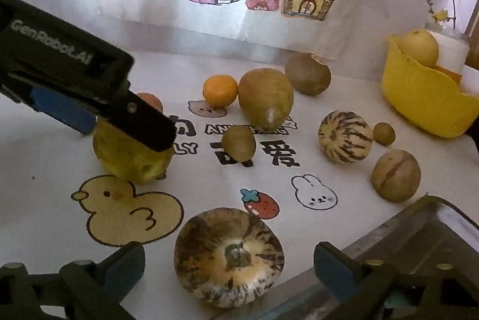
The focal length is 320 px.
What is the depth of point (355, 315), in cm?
6.2
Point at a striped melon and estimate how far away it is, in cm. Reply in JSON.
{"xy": [345, 136], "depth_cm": 26.8}
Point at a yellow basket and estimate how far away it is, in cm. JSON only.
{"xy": [423, 94], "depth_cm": 38.2}
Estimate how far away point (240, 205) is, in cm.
22.2
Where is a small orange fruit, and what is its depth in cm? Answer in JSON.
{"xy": [220, 90], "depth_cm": 30.2}
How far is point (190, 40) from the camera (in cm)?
39.5
